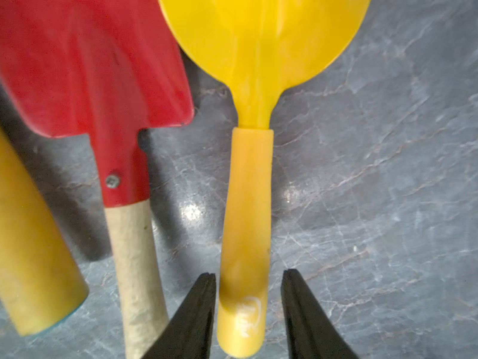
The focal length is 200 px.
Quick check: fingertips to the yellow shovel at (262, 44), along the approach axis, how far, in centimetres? About 2.6 cm.
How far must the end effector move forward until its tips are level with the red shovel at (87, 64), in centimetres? About 2.6 cm.
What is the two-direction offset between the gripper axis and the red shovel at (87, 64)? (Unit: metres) 0.065 m to the left and 0.088 m up.
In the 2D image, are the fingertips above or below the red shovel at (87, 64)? Below.
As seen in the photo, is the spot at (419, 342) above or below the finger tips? Below.
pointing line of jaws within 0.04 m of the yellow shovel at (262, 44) No.
